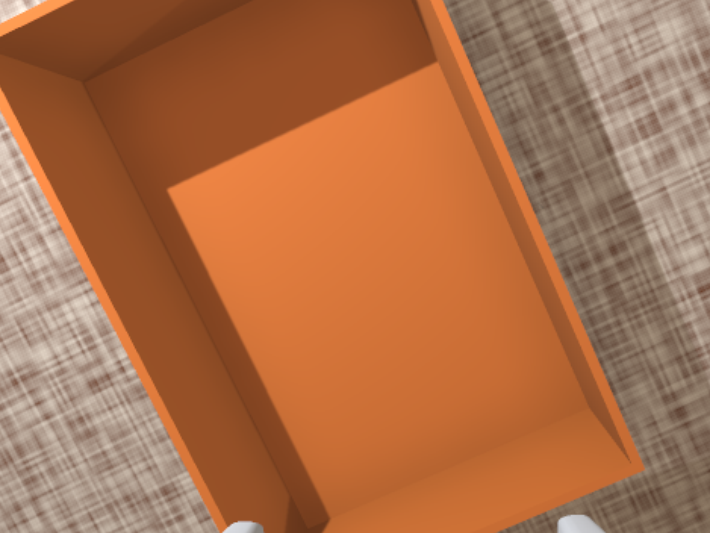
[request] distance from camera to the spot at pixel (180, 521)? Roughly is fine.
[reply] 16 in.
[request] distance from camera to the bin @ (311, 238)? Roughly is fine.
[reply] 15 in.
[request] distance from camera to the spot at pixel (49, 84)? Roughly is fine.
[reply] 14 in.
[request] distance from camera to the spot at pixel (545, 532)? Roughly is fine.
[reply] 15 in.
